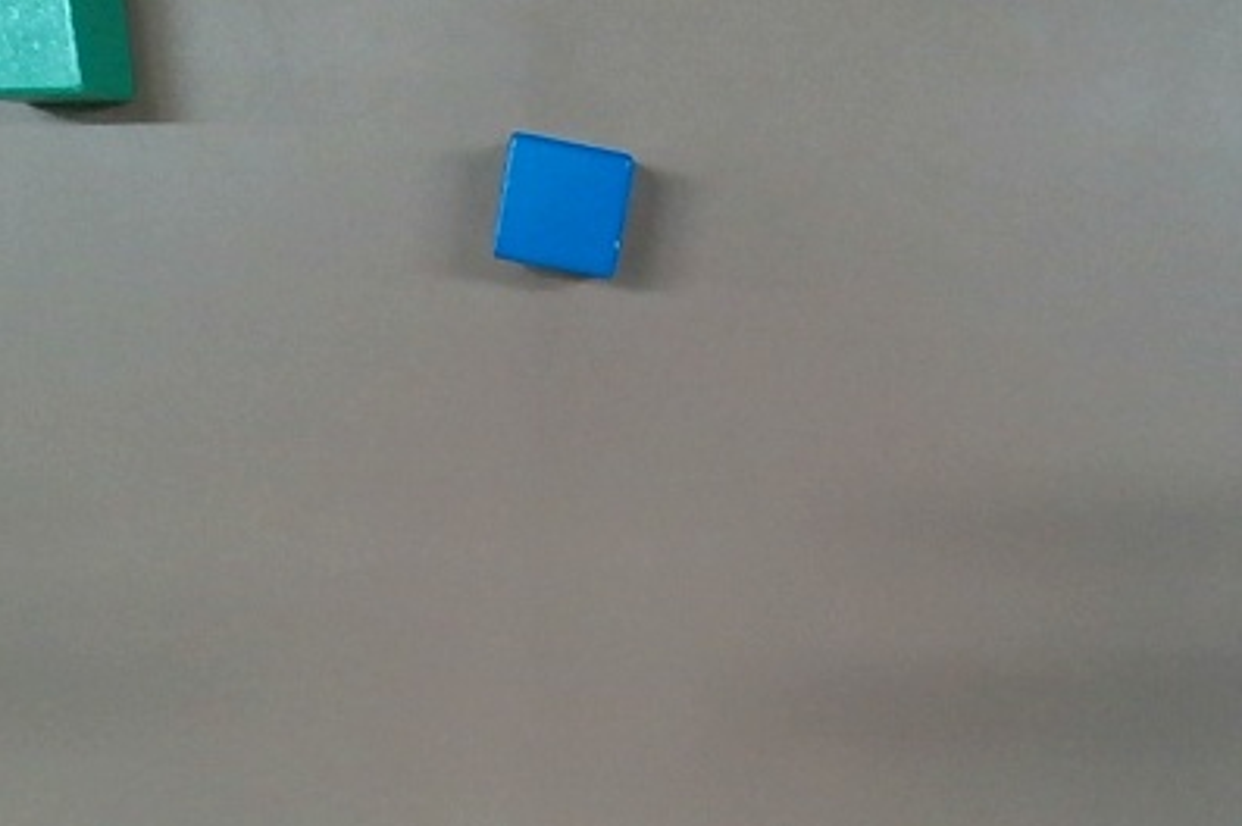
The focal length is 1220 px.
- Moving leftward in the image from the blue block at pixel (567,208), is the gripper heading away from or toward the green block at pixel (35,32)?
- toward
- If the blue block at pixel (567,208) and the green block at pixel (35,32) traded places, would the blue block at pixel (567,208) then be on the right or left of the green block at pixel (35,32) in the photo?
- left
